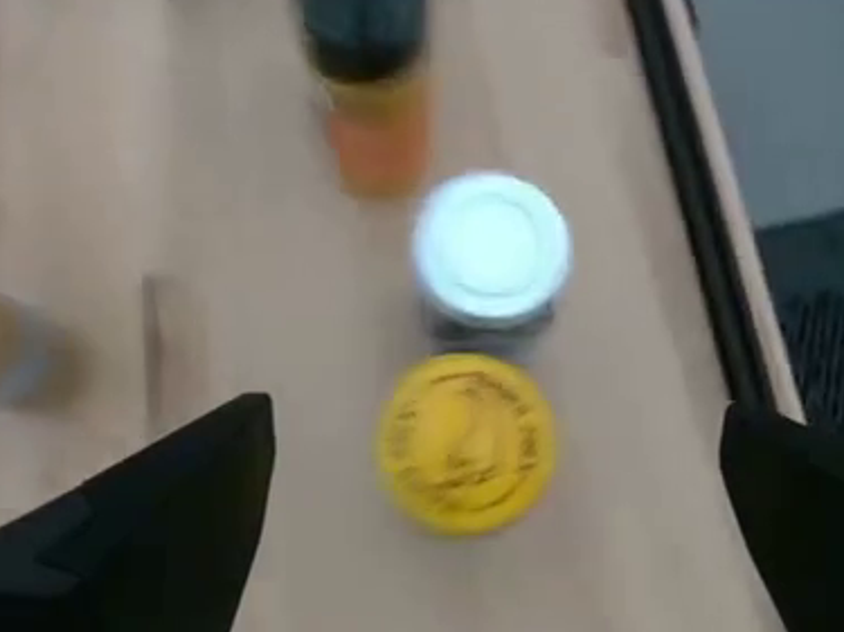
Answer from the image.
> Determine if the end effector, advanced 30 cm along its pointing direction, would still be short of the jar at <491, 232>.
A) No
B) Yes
A
